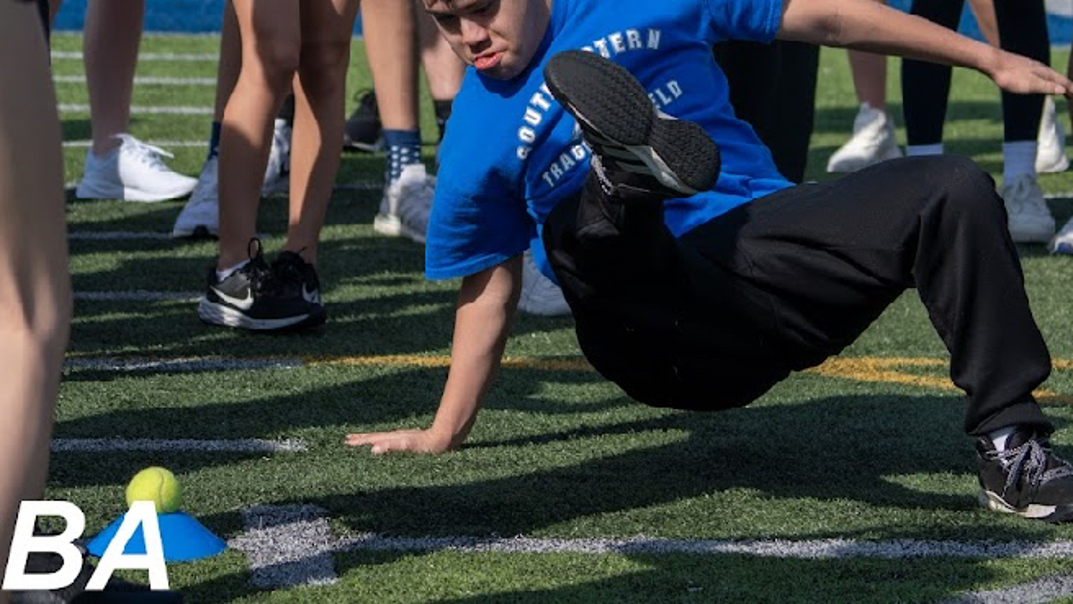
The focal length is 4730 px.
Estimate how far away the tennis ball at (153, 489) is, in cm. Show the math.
Edges: (125, 490), (180, 490)
Real span across the line of sight: about 9.2 cm
Span in the image = 180 - 125 = 55 px
Depth = focal length * real span / span in the image = 4730 * 9.2 / 55 = 791.2 cm
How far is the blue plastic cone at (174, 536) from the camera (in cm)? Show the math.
Edges: (88, 541), (227, 547)
Real span across the line of sight: about 23.1 cm
Span in the image = sqrt((227 - 88)^2 + (547 - 541)^2) = 139 px
Depth = focal length * real span / span in the image = 4730 * 23.1 / 139 = 786.1 cm
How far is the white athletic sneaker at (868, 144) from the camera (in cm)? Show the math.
Edges: (832, 154), (900, 154)
Real span across the line of sight: about 25.4 cm
Span in the image = 900 - 832 = 68 px
Depth = focal length * real span / span in the image = 4730 * 25.4 / 68 = 1766.8 cm
